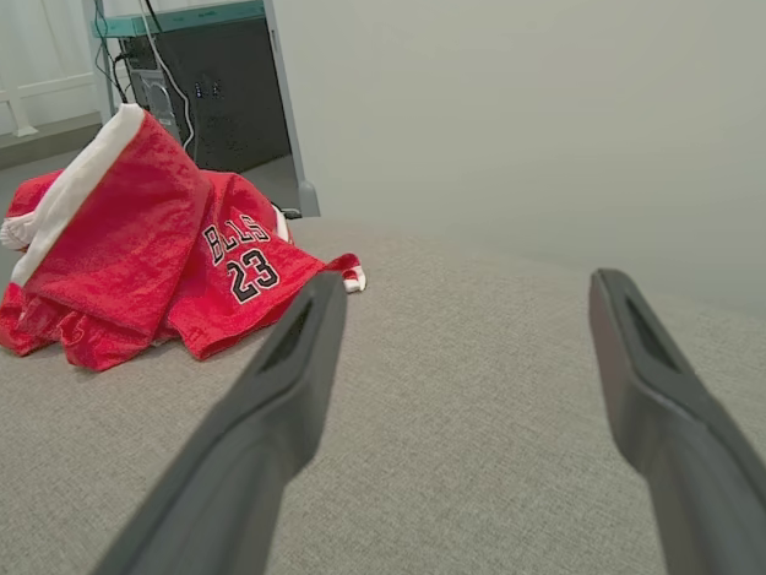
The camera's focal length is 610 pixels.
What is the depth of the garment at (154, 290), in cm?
41.8
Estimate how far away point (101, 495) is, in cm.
29.0
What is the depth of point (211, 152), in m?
1.93
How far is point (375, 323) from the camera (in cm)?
41.0
